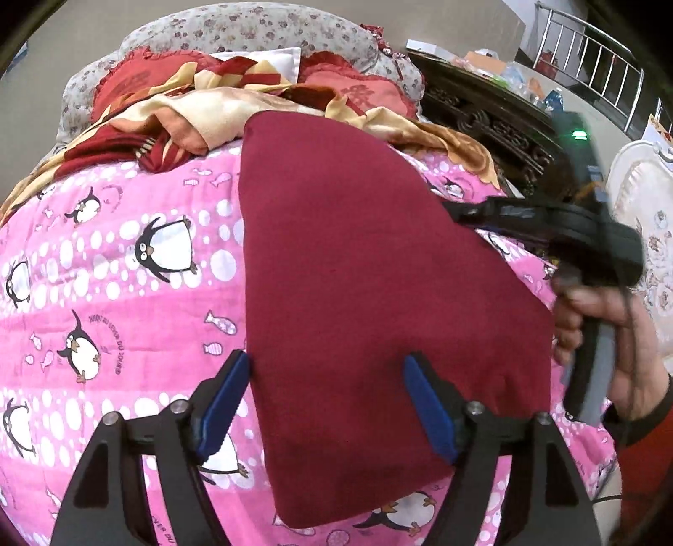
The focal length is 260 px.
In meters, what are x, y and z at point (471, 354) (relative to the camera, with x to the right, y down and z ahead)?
(0.079, 0.036, 0.120)

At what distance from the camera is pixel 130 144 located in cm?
19.1

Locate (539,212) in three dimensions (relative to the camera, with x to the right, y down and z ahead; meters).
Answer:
(0.128, -0.045, 0.109)

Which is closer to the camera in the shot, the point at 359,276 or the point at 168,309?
the point at 359,276

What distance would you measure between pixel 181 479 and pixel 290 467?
0.07m

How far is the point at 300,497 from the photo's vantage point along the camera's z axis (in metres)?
0.09

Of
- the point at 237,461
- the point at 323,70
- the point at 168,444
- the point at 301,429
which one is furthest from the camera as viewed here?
the point at 323,70

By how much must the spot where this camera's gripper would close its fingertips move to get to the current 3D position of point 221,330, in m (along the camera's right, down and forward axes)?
(-0.071, -0.005, 0.033)

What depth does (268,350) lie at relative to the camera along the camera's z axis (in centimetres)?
11.4

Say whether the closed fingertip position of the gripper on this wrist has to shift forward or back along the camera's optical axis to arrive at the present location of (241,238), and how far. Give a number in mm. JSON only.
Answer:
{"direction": "forward", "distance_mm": 48}

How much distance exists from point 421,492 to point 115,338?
0.24 metres

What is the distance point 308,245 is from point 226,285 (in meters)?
0.08

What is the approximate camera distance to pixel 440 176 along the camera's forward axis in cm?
42.8

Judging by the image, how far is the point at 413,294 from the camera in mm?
123

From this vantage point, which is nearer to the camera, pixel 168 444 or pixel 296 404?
pixel 168 444

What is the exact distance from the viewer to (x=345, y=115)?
30.5 cm

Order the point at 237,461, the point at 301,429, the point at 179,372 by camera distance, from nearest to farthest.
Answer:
1. the point at 301,429
2. the point at 237,461
3. the point at 179,372

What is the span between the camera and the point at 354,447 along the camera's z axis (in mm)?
96

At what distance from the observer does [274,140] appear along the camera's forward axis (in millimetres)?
148

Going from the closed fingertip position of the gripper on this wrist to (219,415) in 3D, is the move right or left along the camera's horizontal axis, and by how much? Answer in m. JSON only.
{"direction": "left", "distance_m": 0.035}

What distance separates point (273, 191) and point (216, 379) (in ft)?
0.34

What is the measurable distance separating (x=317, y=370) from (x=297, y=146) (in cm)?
13.0

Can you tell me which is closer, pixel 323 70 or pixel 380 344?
pixel 380 344

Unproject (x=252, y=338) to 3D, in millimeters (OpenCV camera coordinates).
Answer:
(-35, 25, 118)

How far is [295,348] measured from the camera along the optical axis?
111 mm

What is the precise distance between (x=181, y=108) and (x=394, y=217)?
0.24 meters

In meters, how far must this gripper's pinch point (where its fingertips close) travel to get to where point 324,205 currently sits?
0.08
